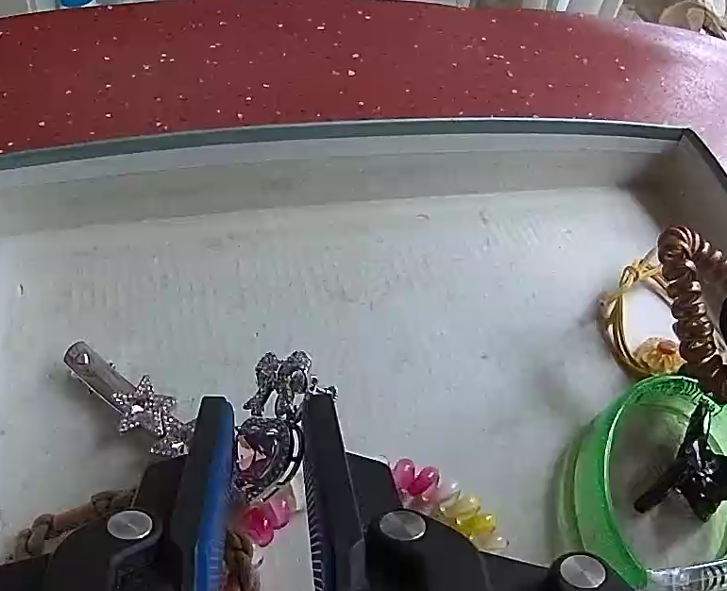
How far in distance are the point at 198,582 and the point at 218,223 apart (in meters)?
0.139

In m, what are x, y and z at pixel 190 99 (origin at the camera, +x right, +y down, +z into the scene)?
(-0.073, -0.084, 0.232)

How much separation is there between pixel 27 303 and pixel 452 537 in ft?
0.479

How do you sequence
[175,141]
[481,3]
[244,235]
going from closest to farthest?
[175,141] → [244,235] → [481,3]

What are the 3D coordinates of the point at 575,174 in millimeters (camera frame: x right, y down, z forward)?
(89, -48, 227)

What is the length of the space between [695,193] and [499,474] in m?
0.160

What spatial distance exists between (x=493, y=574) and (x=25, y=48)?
0.980ft

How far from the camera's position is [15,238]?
6.69 inches

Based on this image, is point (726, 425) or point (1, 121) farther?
point (1, 121)

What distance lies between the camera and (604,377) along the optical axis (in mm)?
183

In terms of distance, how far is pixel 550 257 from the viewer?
20.9 cm

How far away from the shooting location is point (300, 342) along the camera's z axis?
170mm

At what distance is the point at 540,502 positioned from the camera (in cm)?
15.4

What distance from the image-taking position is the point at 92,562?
0.214ft

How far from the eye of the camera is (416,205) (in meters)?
0.211

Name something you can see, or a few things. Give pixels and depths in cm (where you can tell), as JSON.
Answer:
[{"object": "braided brown bracelet", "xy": [56, 530]}, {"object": "brown spiral hair tie", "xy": [693, 298]}, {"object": "star hair clip", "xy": [131, 402], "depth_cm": 14.0}, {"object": "green bangle", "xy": [603, 468]}]

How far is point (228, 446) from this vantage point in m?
0.099

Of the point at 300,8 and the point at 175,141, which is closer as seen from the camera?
the point at 175,141
